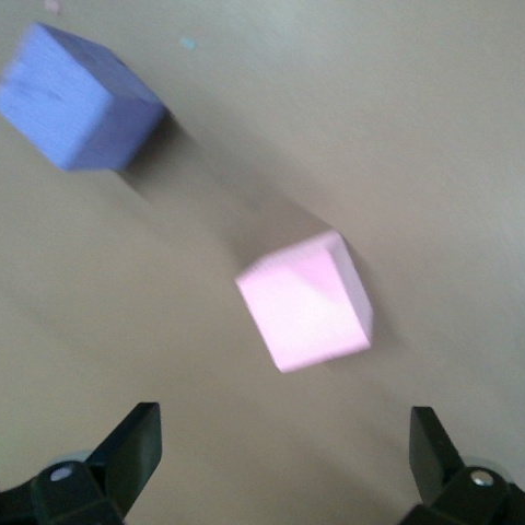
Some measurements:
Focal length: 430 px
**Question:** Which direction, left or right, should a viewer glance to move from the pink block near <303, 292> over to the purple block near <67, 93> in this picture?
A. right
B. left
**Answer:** B

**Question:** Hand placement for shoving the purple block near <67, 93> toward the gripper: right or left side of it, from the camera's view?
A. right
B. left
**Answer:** B

